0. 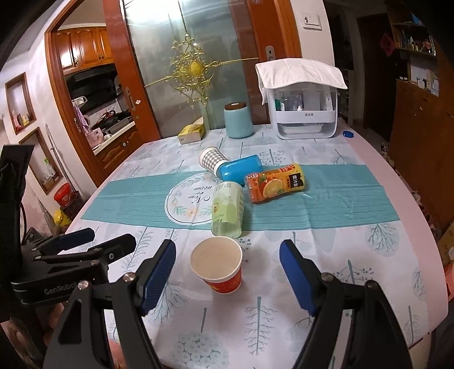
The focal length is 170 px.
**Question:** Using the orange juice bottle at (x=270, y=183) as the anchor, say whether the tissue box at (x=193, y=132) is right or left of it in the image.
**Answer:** left

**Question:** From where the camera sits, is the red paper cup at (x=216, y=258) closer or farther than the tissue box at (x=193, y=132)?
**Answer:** closer

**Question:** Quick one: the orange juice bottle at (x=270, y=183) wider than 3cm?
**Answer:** yes

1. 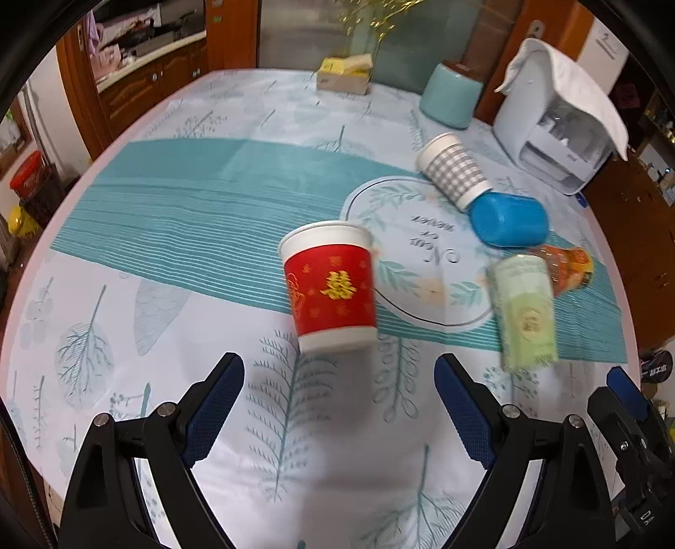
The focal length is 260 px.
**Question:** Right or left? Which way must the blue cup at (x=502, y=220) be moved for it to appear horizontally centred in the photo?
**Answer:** left

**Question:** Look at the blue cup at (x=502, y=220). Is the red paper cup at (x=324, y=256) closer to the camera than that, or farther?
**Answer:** closer

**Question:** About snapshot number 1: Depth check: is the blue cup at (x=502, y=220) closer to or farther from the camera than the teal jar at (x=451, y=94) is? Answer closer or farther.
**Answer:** closer

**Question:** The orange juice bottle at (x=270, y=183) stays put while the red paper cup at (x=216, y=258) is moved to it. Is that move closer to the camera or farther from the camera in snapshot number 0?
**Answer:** farther

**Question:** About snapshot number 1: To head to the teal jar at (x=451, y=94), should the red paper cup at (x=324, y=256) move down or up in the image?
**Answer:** up

